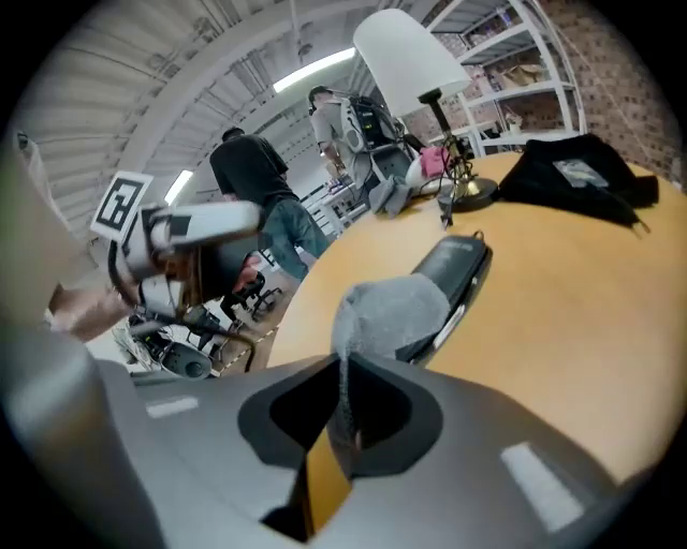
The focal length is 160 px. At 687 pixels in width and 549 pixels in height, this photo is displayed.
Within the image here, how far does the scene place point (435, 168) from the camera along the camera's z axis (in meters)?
0.37

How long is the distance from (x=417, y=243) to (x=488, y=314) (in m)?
0.17

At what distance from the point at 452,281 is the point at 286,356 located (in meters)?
0.26

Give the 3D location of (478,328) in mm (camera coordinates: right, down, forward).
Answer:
(124, 50, 119)

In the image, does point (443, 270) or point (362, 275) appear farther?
point (362, 275)

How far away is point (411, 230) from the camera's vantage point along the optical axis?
31.3 centimetres

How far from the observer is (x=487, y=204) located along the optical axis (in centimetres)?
22.0

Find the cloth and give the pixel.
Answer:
(392, 310)

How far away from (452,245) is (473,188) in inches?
8.90

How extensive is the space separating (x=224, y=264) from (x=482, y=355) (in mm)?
289

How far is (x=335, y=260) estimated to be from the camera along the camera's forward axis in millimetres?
412

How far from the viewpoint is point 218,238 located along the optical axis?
0.365 feet

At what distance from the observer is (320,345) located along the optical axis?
21.9 cm

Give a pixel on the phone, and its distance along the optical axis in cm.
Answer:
(459, 261), 11.8 cm

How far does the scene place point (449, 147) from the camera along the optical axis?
0.22 meters

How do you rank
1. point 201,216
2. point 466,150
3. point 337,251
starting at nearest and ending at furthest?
point 201,216 < point 466,150 < point 337,251

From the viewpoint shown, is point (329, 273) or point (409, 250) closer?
point (409, 250)

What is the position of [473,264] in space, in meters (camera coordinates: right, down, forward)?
(0.105, -0.008, 0.109)

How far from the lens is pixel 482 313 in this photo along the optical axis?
12.5 centimetres
